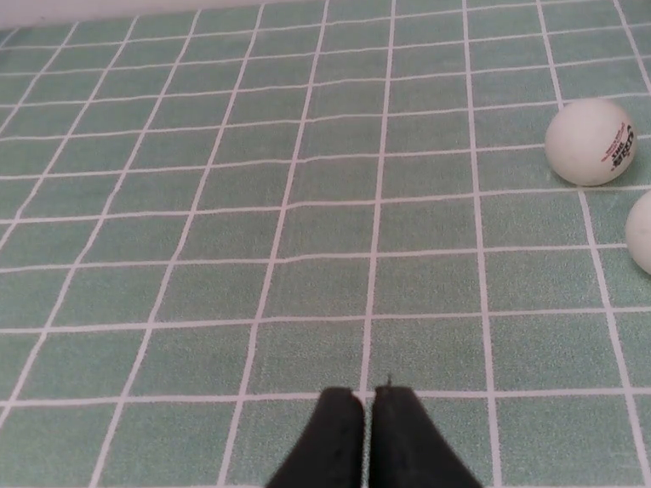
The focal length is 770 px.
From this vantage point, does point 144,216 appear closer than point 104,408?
No

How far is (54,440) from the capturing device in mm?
332

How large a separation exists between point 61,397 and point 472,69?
319 mm

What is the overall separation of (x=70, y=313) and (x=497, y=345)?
0.694ft

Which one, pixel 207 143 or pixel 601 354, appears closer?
pixel 601 354

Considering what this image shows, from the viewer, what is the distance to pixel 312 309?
1.198ft

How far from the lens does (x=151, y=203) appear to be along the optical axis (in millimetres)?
451

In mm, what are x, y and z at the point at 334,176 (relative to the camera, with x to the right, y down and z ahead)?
(5, -39, 441)

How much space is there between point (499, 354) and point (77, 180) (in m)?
0.287

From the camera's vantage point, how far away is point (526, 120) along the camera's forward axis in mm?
446

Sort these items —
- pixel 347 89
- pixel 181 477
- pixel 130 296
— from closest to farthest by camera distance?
pixel 181 477, pixel 130 296, pixel 347 89

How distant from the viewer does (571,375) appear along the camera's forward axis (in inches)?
12.27

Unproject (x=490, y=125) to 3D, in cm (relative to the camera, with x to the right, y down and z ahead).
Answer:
(9.7, -7.0, 45.0)

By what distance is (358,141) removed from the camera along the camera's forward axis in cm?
46.2

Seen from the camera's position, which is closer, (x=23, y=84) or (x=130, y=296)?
(x=130, y=296)

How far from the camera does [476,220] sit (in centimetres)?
39.1

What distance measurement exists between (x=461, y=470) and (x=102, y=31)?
1.994ft

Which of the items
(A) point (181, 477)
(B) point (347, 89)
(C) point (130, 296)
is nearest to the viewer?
(A) point (181, 477)

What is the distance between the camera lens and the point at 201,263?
40.4cm

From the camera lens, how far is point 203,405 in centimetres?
33.3

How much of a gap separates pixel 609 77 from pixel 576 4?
9.8 centimetres

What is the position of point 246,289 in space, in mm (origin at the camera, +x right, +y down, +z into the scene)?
(-39, 23, 384)

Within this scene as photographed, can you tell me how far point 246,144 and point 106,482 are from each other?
23.3 cm
